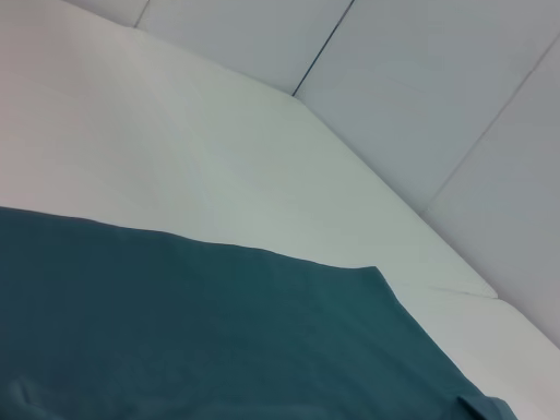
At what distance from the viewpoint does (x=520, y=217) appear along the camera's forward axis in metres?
1.016

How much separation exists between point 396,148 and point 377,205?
0.195m

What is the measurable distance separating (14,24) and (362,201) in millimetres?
529

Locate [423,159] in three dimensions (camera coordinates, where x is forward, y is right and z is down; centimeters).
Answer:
(114.6, 24.7, -8.7)

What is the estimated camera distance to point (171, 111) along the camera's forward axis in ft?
2.757

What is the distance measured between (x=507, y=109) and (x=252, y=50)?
467 mm

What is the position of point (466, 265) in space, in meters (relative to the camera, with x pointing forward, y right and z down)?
(1.033, 0.288, 0.086)

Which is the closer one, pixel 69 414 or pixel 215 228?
pixel 69 414

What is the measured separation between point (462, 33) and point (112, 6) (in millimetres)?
572

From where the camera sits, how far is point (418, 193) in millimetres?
1143

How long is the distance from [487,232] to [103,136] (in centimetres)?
64.5

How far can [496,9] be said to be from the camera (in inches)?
42.73

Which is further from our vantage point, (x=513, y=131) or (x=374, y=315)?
(x=513, y=131)

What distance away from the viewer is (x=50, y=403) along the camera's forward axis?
33.9 cm

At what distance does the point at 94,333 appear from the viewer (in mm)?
402

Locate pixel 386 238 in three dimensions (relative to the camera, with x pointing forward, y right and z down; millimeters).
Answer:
(917, 147, 39)

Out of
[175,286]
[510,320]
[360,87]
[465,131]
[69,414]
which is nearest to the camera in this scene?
[69,414]

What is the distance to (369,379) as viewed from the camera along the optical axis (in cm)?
55.1

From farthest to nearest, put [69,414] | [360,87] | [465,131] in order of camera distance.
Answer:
1. [360,87]
2. [465,131]
3. [69,414]

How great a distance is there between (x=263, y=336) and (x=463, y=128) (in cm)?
70.7

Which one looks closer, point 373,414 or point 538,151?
point 373,414

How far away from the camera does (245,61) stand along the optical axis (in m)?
1.238

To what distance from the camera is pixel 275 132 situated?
3.422ft
